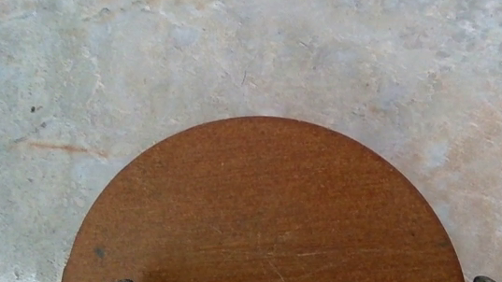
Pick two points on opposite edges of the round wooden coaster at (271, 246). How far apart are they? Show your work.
Physical size ≈ 10.3 cm
Edge pixels: (70, 255), (455, 255)
Size in pixels = 455 - 70 = 385 px
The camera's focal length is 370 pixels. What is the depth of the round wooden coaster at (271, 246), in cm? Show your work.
Depth = focal length * physical size / size in pixels = 370 * 10.3 / 385 = 9.9 cm
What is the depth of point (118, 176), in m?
0.099
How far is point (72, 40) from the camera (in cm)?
11.3
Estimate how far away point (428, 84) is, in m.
0.102
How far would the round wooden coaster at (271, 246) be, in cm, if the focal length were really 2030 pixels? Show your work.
Depth = focal length * physical size / size in pixels = 2030 * 10.3 / 385 = 54.3 cm
